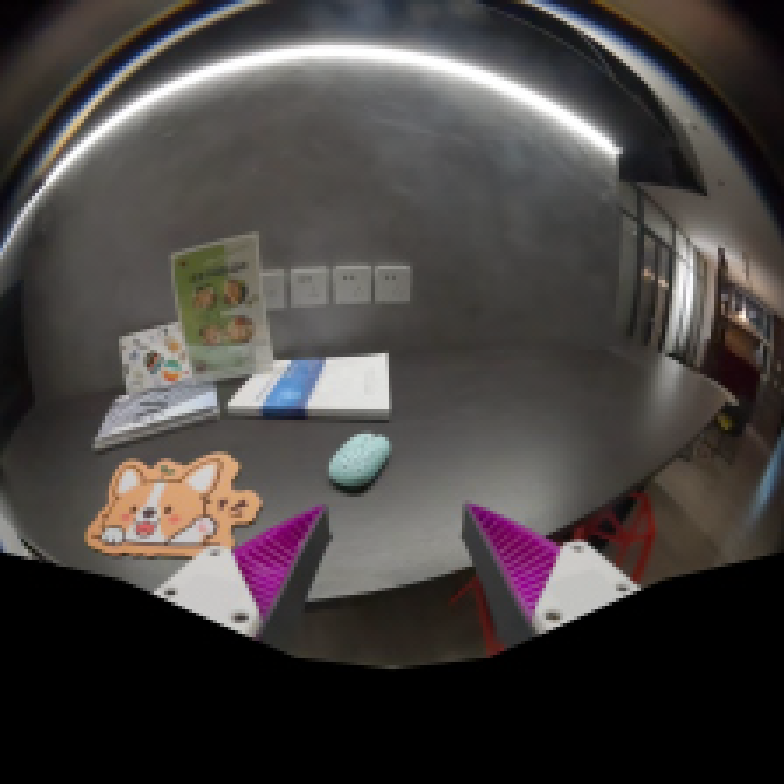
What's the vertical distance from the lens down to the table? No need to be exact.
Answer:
about 272 mm
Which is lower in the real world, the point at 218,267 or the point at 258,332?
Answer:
the point at 258,332
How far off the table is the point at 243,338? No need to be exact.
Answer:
about 102 mm
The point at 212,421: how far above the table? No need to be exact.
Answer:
about 0 mm
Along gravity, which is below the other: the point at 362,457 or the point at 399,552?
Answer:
the point at 399,552
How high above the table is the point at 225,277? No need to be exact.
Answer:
about 242 mm
